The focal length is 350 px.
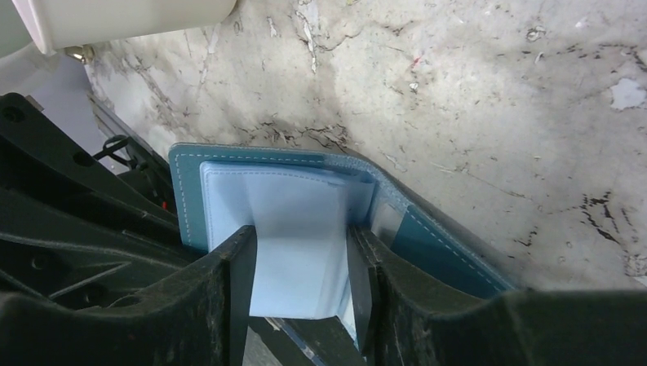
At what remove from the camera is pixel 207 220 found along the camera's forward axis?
0.15m

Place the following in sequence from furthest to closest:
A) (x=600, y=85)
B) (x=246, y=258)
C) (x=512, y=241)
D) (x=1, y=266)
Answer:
(x=1, y=266), (x=246, y=258), (x=512, y=241), (x=600, y=85)

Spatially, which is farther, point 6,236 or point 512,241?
point 6,236

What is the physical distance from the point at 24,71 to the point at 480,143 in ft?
1.42

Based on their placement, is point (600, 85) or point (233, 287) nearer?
point (600, 85)

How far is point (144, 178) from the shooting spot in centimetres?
38.4

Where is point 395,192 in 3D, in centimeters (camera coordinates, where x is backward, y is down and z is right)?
(-12.9, 0.4, 2.6)

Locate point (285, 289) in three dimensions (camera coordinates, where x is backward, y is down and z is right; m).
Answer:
(-0.165, 0.050, -0.018)

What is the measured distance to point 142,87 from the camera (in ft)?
1.09

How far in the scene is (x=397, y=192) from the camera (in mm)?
129

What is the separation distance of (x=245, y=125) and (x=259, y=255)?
0.271 feet

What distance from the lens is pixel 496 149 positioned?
0.323 feet

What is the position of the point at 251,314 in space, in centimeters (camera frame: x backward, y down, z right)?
(-17.2, 6.5, -3.5)

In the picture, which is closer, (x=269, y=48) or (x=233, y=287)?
(x=233, y=287)

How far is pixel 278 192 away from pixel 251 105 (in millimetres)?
72

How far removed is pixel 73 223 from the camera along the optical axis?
146mm

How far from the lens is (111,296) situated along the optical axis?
0.563 ft

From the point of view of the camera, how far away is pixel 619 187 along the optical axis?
0.08 meters

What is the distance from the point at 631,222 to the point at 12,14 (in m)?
0.41

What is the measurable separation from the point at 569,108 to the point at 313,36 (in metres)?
0.09

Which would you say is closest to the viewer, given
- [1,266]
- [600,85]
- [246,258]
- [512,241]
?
[600,85]

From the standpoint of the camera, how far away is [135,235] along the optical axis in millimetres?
159

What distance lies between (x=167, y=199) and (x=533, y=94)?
37.3 cm
